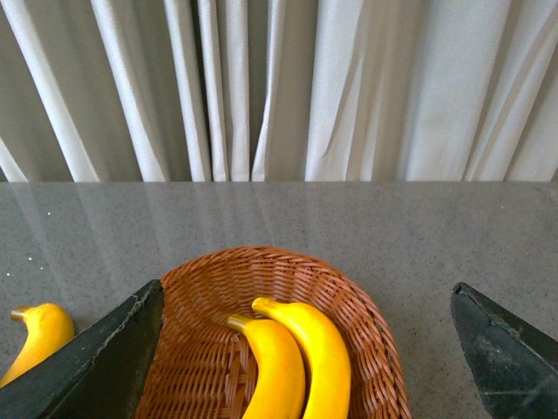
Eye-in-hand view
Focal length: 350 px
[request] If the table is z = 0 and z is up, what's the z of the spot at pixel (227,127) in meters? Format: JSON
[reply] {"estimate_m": 0.103}
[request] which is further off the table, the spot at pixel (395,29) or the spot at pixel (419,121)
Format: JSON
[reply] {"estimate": "spot at pixel (395,29)"}
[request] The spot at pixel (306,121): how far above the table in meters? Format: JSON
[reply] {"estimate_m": 0.110}
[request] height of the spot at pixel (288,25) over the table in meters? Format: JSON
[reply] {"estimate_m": 0.258}
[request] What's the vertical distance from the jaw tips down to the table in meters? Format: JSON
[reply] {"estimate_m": 0.230}
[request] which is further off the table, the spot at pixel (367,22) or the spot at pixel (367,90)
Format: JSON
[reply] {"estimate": "spot at pixel (367,22)"}
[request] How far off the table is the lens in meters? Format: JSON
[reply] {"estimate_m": 0.305}
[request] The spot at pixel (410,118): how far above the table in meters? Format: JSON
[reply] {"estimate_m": 0.115}
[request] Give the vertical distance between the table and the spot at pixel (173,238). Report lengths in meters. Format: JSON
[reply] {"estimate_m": 0.000}
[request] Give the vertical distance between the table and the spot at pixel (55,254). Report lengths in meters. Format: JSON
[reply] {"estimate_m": 0.000}
